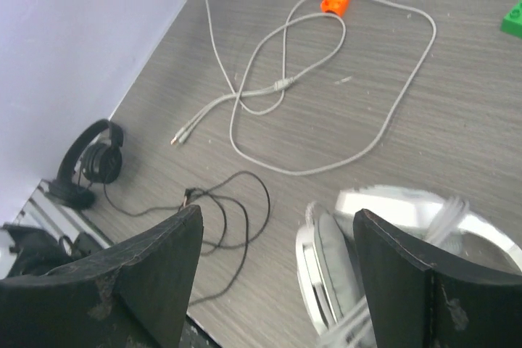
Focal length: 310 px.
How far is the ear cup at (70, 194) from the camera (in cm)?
51.2
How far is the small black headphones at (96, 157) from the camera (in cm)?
52.5
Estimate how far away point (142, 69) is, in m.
0.637
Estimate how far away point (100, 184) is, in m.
0.568
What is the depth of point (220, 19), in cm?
58.8
